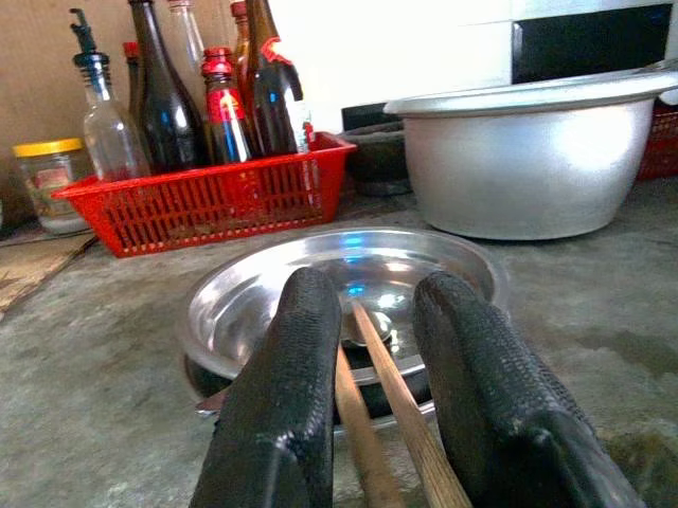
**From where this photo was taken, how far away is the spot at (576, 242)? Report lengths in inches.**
14.0 in

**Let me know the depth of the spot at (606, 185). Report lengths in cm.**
33.9 cm

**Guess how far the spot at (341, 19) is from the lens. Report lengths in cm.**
63.1 cm

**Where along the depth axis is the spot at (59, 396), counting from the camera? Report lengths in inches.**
9.5 in

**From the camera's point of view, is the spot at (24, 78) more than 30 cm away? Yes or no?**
yes

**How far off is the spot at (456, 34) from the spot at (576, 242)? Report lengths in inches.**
17.9 in

